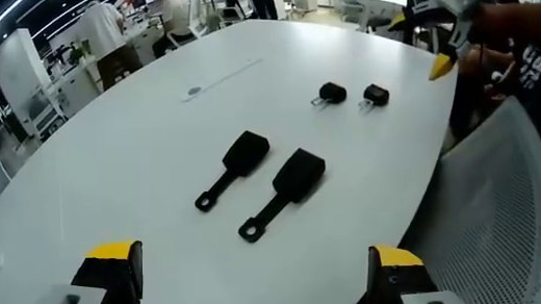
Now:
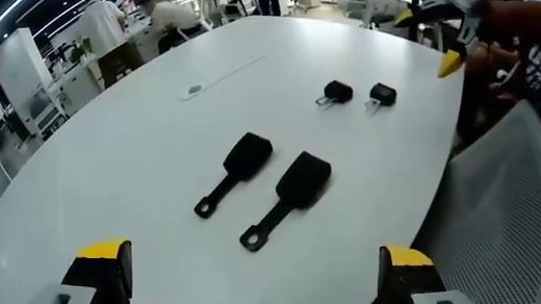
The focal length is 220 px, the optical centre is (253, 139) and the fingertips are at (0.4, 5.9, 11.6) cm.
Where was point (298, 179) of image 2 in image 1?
[294, 174]
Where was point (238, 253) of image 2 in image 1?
[236, 245]
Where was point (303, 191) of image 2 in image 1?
[298, 185]
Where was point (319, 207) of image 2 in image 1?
[314, 201]
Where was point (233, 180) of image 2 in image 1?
[232, 176]
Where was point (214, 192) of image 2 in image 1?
[214, 187]
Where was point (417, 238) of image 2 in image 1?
[407, 233]
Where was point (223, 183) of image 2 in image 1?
[222, 179]
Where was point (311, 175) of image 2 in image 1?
[306, 170]
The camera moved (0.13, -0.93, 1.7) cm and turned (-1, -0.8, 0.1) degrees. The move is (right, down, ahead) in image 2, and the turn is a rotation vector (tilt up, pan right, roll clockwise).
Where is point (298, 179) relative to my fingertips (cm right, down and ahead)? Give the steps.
Match in image 1: (294, 174)
Lens distortion: small
With the camera's turn undone = (294, 174) rotated by (1, 0.8, -0.1) degrees = (297, 170)
Parallax in y = 170 − 179 = -9 px, too small to triangulate
Estimated depth ≈ 28.6 cm
Right of the camera ≈ 6.1 cm
Down from the camera ≈ 5.3 cm
Offset = (right, down, depth) − fingertips = (6.1, 5.3, 28.6) − (0.4, 5.9, 11.6) = (5.7, -0.6, 17.0) cm
Between the fingers? no
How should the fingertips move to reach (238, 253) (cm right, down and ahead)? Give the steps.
Match in image 1: (236, 245)
Lens distortion: too large to triangulate
Estimated depth ≈ 25.5 cm
Right of the camera ≈ -1.8 cm
Down from the camera ≈ 14.6 cm
Offset = (right, down, depth) − fingertips = (-1.8, 14.6, 25.5) − (0.4, 5.9, 11.6) = (-2.2, 8.7, 13.9) cm
Between the fingers? no
